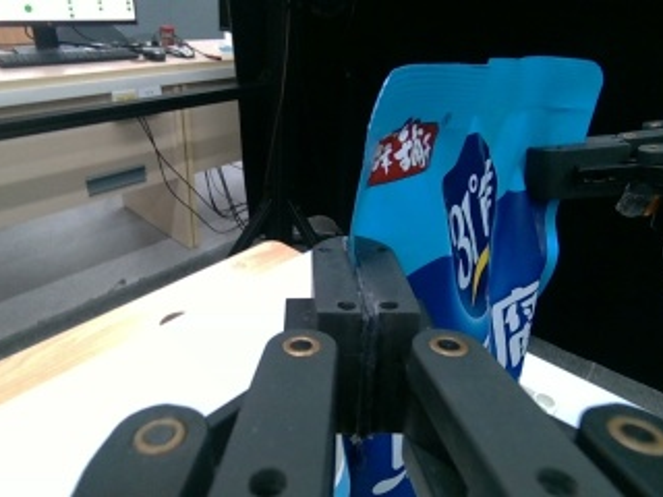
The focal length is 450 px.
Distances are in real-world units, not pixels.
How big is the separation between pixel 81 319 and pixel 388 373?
62.33 inches

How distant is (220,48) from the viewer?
1847 millimetres

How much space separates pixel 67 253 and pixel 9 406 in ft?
4.943

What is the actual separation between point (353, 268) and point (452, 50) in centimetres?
129.8

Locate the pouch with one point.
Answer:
[465, 195]

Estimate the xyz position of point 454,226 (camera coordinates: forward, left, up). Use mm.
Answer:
(159, -42, 8)

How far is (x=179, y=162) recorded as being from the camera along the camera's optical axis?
1.645 meters

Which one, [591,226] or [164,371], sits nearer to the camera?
[164,371]

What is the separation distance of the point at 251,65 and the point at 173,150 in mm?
435

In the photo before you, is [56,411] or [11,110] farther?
[11,110]

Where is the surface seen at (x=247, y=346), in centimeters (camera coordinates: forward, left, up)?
(52.6, 9.9, -11.6)

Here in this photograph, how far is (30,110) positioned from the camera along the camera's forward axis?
3.865 feet

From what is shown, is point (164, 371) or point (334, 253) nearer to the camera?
point (334, 253)

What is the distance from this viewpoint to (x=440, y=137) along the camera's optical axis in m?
0.132

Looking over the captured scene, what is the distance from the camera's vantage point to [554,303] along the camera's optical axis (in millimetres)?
1269

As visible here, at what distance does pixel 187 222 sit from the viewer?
178.2 centimetres

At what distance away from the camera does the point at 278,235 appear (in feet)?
5.579

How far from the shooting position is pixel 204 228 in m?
1.970
